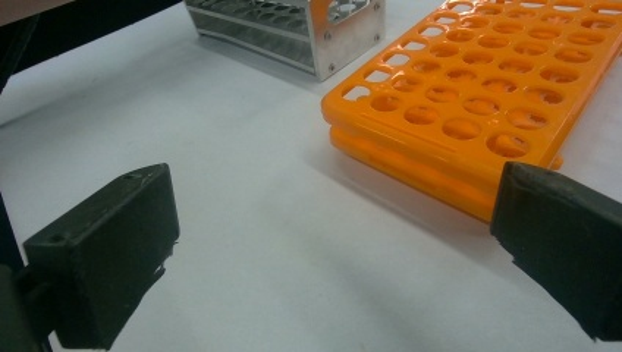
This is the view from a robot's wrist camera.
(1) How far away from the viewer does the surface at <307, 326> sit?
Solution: about 154 mm
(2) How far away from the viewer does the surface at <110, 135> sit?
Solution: about 307 mm
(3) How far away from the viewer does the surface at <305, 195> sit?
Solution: about 212 mm
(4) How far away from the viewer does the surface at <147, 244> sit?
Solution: about 74 mm
